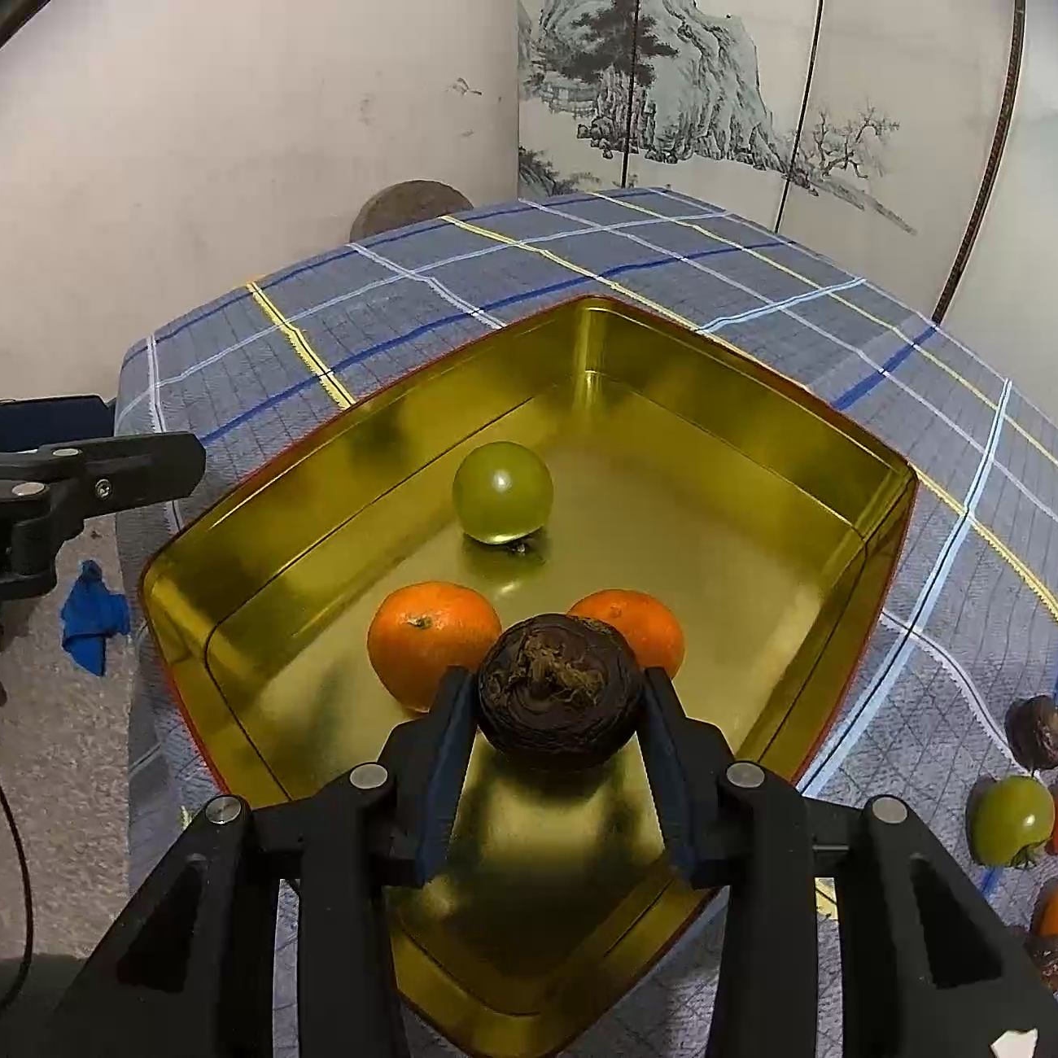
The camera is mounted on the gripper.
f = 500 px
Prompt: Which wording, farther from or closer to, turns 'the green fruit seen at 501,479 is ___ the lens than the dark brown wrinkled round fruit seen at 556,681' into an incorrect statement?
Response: closer to

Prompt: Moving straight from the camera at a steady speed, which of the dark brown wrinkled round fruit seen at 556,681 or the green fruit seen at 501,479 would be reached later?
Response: the green fruit

